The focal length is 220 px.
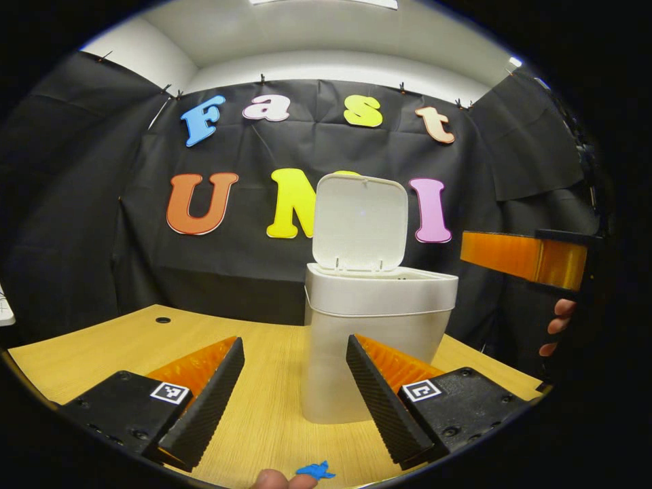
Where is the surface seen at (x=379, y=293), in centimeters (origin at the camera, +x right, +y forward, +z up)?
(5.4, 20.2, -5.4)

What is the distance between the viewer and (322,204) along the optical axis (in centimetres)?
37.7

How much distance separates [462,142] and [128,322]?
1.554m

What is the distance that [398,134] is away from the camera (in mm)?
807

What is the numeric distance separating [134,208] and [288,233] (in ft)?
2.058

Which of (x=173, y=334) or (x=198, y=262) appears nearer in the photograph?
(x=173, y=334)

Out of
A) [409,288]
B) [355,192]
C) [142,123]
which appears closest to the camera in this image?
[409,288]

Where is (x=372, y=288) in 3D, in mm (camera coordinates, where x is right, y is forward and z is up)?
(45, 201, -47)

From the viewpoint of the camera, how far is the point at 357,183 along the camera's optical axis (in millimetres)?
379

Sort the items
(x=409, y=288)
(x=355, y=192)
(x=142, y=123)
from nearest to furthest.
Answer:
1. (x=409, y=288)
2. (x=355, y=192)
3. (x=142, y=123)

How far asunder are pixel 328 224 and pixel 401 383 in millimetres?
323

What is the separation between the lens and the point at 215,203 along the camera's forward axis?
0.674 m

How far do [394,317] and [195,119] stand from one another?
1.079 m

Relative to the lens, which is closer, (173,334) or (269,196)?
(173,334)

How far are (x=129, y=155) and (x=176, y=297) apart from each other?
2.311 ft

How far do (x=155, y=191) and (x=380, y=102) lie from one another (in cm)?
109.9

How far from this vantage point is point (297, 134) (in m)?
0.749

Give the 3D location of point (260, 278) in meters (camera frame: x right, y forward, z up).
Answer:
(-0.204, 0.649, -0.120)

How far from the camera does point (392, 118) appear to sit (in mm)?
818

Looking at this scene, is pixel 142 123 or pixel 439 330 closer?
pixel 439 330

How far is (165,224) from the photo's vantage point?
62.2 centimetres

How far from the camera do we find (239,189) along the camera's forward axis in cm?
69.3

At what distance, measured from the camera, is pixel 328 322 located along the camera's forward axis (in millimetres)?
202
